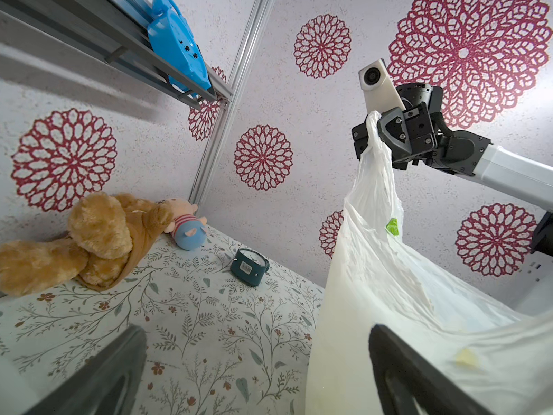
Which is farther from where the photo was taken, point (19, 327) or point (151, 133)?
point (151, 133)

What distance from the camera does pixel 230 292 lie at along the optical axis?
1.676 ft

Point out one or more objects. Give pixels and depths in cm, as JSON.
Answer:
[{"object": "small doll", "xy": [188, 227], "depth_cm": 57.0}]

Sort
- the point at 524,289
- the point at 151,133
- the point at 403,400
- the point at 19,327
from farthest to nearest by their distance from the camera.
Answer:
the point at 524,289
the point at 151,133
the point at 19,327
the point at 403,400

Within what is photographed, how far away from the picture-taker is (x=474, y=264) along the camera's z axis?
0.755 meters

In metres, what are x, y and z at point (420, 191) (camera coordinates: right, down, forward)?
(0.440, -0.045, 0.741)

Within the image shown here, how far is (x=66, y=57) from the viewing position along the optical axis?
289 millimetres

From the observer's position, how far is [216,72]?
64.7cm

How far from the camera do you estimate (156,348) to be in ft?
1.063

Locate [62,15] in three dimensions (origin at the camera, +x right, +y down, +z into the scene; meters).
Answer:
(-0.189, -0.160, 0.192)

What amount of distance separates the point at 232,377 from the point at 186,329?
0.338 ft

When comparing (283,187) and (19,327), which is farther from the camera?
(283,187)

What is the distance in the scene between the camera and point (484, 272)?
2.476 feet

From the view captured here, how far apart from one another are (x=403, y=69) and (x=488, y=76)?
0.219m

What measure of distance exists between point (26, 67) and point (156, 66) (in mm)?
142

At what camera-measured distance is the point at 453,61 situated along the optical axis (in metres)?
0.683

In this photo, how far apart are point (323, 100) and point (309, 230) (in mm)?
401

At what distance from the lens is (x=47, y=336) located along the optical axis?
27.1cm
